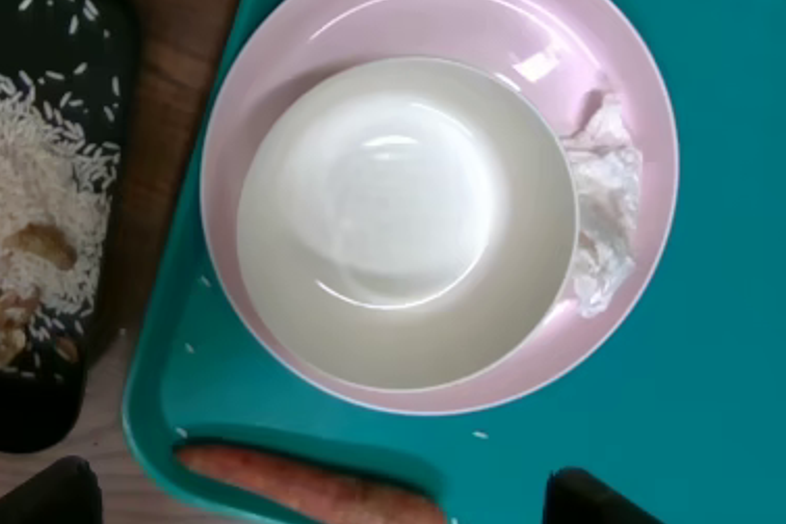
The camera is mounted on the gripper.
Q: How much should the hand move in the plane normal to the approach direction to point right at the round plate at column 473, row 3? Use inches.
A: right by 2.2, then up by 1.8
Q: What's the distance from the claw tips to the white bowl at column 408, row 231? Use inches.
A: 7.7
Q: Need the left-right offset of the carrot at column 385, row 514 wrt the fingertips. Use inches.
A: right by 1.1
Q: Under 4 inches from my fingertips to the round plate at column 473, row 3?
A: no
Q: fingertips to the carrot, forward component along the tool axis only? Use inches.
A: 5.7
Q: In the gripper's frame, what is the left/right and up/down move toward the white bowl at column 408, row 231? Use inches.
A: right by 1.4, then down by 1.7
